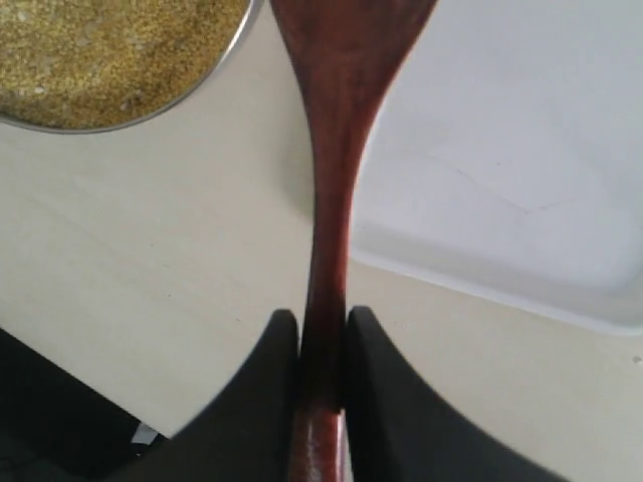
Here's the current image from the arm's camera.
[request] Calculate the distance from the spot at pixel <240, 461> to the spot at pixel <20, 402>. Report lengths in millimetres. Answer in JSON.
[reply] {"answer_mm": 331}
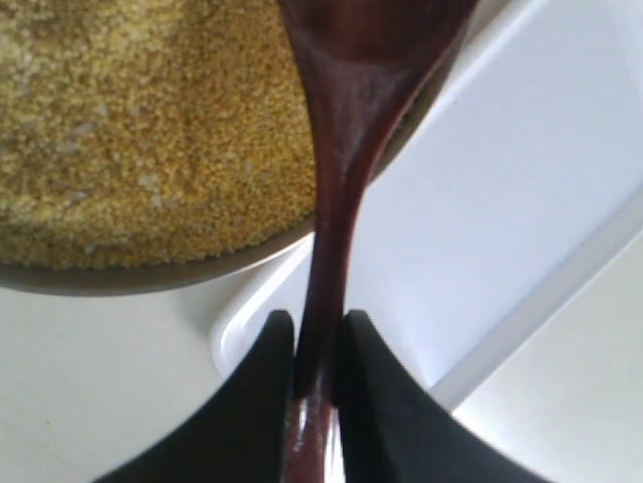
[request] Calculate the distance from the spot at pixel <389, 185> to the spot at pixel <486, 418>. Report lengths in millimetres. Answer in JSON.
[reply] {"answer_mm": 236}
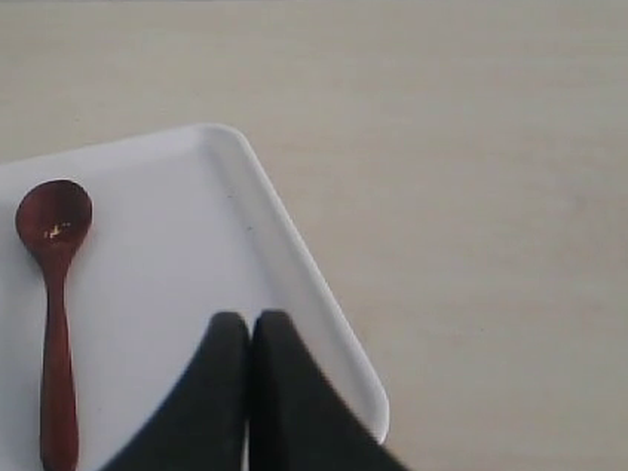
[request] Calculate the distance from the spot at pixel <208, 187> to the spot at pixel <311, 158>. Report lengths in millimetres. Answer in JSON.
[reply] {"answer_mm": 67}
